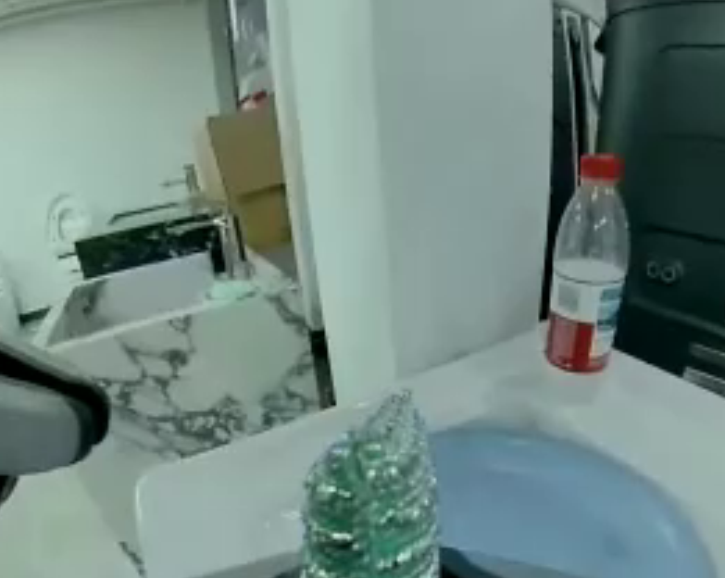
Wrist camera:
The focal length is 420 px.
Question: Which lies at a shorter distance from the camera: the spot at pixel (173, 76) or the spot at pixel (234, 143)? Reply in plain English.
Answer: Looks like the spot at pixel (234, 143).

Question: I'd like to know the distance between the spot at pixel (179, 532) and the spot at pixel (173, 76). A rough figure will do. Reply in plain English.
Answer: Close to 13 feet.

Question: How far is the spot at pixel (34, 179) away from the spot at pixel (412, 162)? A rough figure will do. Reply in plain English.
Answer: They're about 12 feet apart.

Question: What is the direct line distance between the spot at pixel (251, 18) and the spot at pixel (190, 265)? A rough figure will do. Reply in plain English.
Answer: 5 feet

